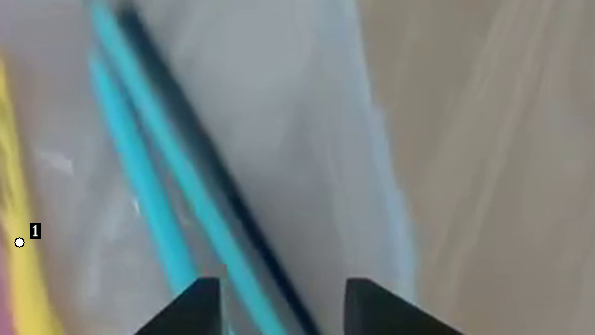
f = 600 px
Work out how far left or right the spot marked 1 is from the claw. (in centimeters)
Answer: Left: 7.4 cm.
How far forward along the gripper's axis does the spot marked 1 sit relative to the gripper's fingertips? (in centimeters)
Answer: 7.0 cm.
